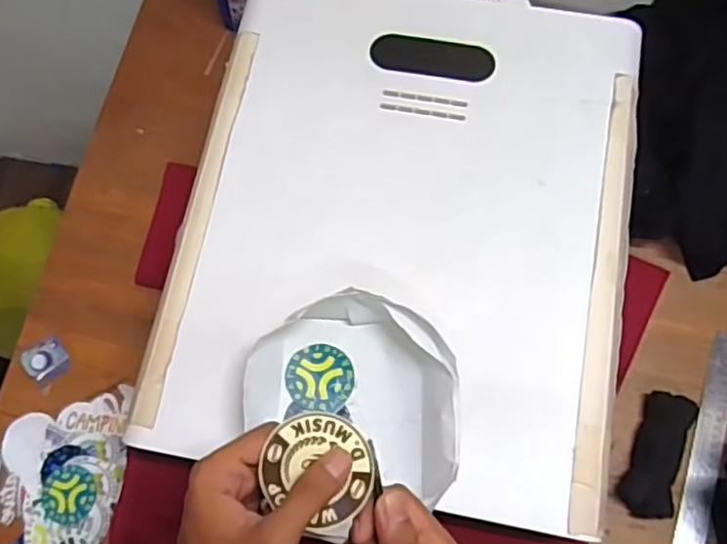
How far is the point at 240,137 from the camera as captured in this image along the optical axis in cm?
62.9

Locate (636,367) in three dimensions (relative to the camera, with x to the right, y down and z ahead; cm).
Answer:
(29.9, 10.5, 73.2)

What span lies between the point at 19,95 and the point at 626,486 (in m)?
1.70

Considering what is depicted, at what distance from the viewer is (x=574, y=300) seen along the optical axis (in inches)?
22.83

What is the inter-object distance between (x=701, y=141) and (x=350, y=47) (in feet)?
1.29

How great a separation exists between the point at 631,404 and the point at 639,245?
0.19 metres

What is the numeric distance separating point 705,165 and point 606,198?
7.33 inches

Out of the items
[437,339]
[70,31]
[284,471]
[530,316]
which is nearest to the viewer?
[284,471]

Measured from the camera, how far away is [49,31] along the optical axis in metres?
1.69

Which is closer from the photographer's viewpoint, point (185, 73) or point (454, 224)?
point (454, 224)

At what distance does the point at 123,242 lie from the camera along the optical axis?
76.1cm

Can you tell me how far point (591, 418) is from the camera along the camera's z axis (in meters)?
0.55

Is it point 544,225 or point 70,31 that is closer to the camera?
point 544,225

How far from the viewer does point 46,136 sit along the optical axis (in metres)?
1.75

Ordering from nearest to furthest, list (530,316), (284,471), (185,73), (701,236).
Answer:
(284,471)
(530,316)
(701,236)
(185,73)

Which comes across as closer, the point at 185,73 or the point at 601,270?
the point at 601,270

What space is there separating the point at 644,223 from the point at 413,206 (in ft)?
0.98

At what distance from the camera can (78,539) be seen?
64.0 cm

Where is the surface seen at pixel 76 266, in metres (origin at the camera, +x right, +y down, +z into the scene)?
(-0.335, -0.006, 0.749)

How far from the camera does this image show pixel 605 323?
57.6 cm

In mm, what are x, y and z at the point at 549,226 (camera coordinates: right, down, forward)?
(167, -41, 606)

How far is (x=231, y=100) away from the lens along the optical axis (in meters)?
0.65

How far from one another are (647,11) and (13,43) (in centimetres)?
149.9
